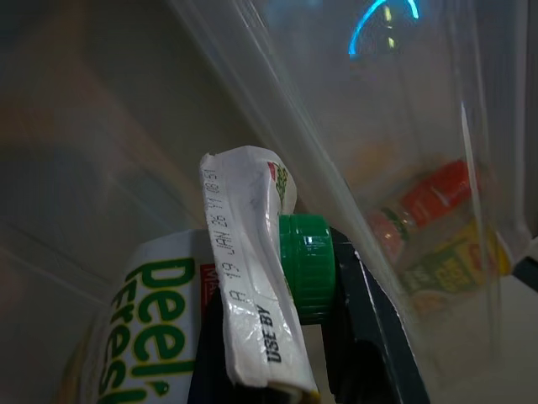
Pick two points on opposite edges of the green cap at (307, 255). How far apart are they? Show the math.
True span ≈ 2.6 cm
Endpoints: (304, 214), (312, 323)
Span in pixels = sqrt((312 - 304)^2 + (323 - 214)^2) = 109 px
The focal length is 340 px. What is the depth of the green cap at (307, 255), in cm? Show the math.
Depth = focal length * true span / span in pixels = 340 * 2.6 / 109 = 8.1 cm
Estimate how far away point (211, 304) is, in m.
0.08
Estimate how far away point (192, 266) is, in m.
0.09
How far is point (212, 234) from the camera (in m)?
0.07
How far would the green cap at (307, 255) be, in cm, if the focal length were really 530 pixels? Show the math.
Depth = focal length * true span / span in pixels = 530 * 2.6 / 109 = 12.6 cm
